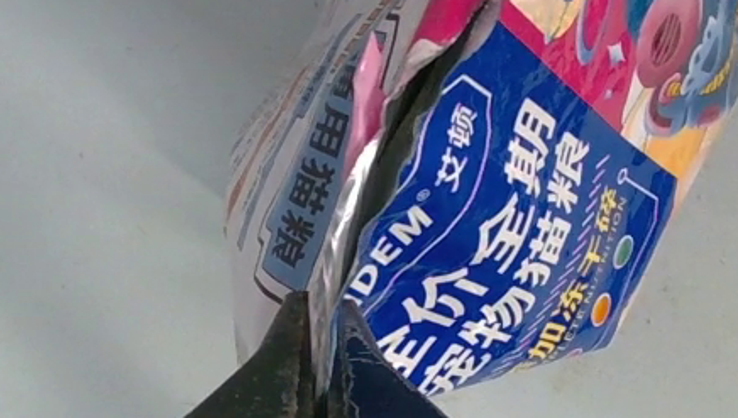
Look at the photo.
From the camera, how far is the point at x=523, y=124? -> Looks like 17.7 cm.
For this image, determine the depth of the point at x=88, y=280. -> The depth is 46.0 cm.
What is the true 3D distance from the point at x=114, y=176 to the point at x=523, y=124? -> Looks like 34.5 cm.
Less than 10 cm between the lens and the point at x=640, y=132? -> no
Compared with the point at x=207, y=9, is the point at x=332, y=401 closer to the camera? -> yes
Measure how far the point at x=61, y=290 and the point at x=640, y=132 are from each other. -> About 37.8 cm apart.
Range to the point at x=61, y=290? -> Approximately 46.4 cm.
